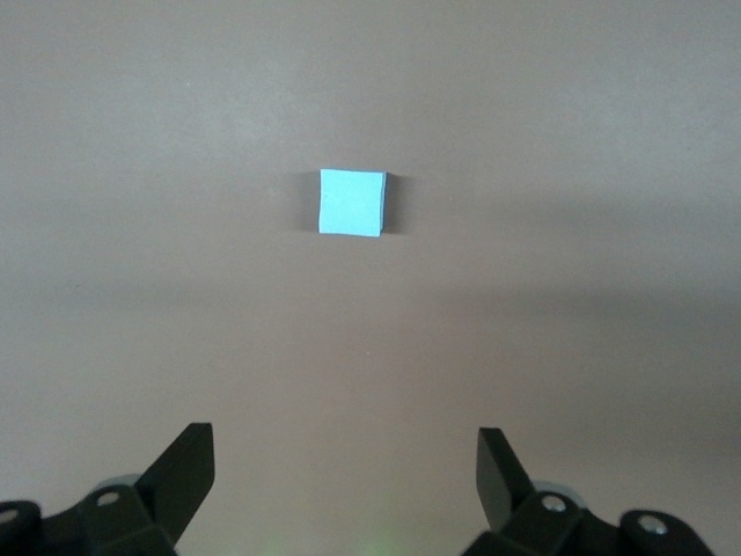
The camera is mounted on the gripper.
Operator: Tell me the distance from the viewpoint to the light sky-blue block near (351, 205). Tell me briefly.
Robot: The light sky-blue block near (351, 205) sits 17 inches from the camera.
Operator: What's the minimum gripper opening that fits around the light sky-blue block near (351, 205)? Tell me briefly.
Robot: The real width of the light sky-blue block near (351, 205) is roughly 2 inches.
